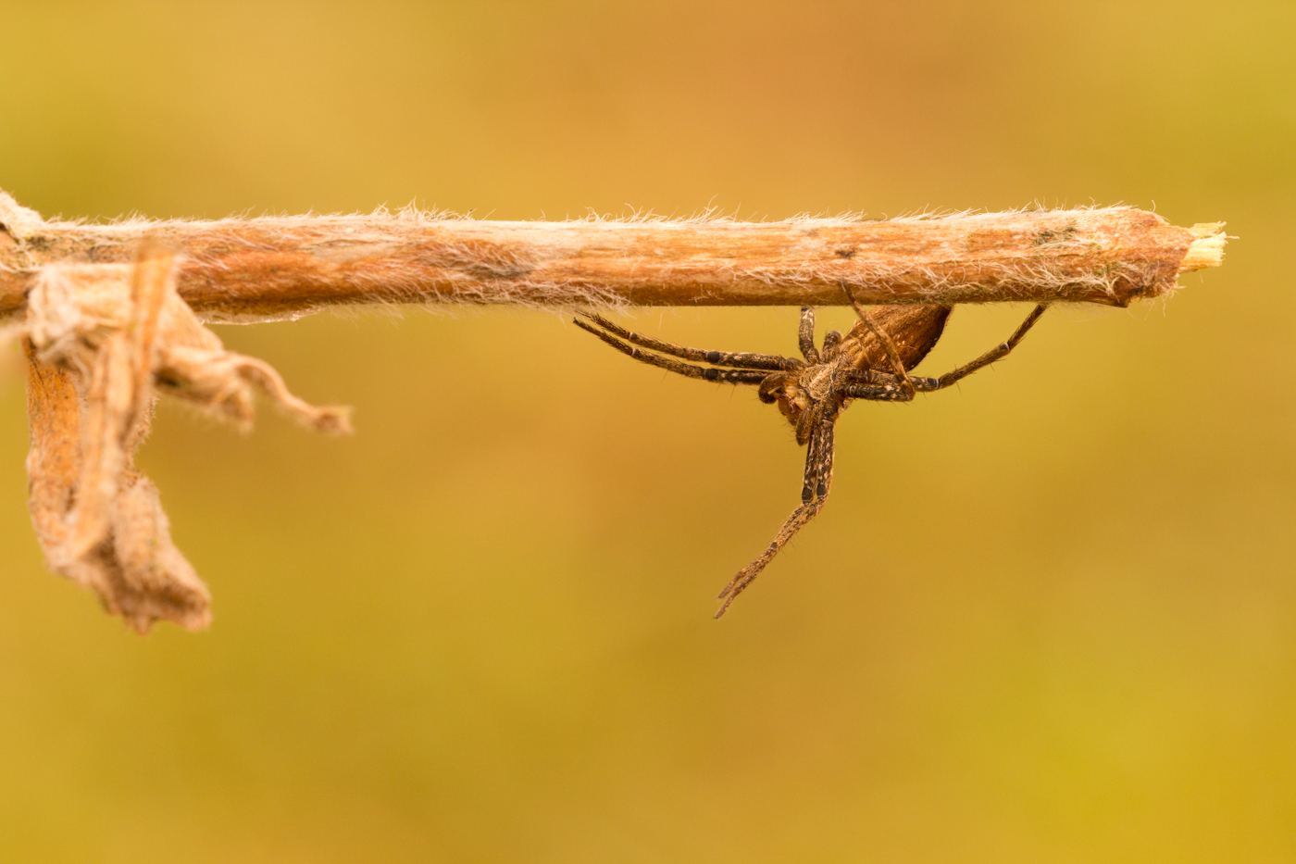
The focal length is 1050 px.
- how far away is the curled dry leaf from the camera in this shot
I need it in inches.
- Approx. 1.4 in.
